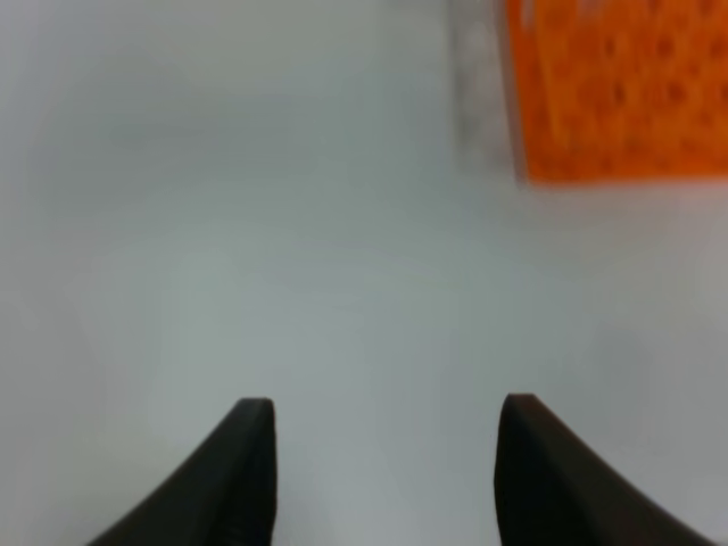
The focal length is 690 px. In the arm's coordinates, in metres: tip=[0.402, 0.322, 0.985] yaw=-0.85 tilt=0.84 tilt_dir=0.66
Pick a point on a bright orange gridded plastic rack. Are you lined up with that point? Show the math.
Bright orange gridded plastic rack: at (622, 79)
Spot straight below the gripper: (340, 541)
Error right in the image ≈ 0.149 m
Error up in the image ≈ 0.230 m
Image right, in the arm's axes = (cos(yaw), sin(yaw)) = (cos(-0.85), sin(-0.85)) = (0.660, -0.751)
Image up, in the arm's axes = (-sin(yaw), cos(yaw)) = (0.751, 0.660)
Move = error right × image right + error up × image up = 0.149 × (0.660, -0.751) + 0.230 × (0.751, 0.660) = (0.271, 0.040) m
Goal = tip + move = (0.402, 0.322) + (0.271, 0.040) = (0.673, 0.362) m
Length of the move = √(0.271² + 0.040²) = 0.274 m
Lined up (within 0.02 m)? 0.274 ≥ 0.02, so no
